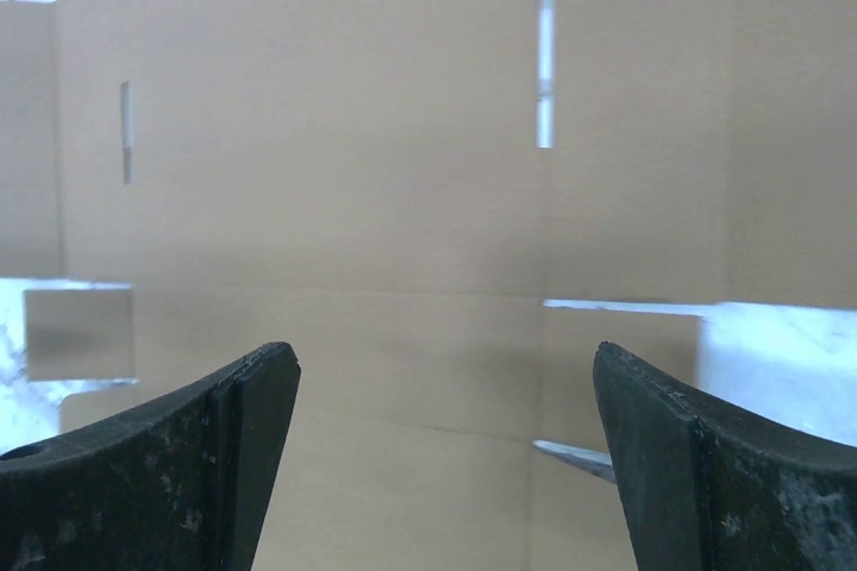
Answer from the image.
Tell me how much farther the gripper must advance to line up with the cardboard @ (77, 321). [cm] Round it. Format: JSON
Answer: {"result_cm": 12}
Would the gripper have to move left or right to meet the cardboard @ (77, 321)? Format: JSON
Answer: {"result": "left"}
